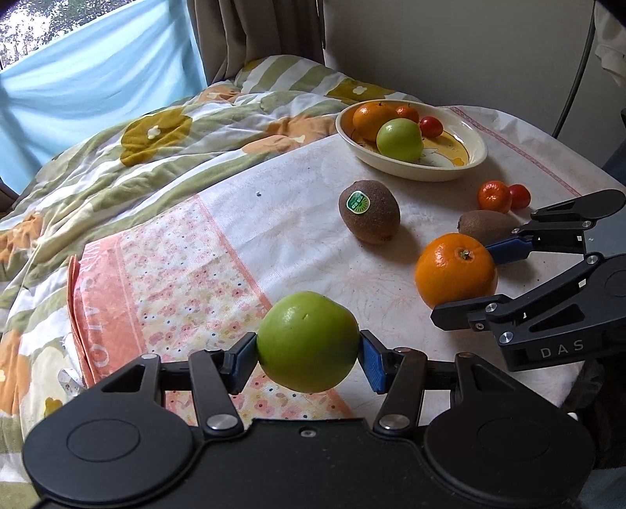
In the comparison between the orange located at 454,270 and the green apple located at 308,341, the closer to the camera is the green apple.
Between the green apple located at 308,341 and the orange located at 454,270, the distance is 3.9 inches.
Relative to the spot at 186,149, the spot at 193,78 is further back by 16.6 inches.
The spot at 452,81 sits 30.8 inches from the camera.
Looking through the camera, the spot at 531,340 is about 3.5 inches away.
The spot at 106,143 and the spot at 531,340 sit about 44.3 inches from each other.
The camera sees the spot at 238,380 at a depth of 4.1 inches.
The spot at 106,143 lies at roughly 29.6 inches from the camera.
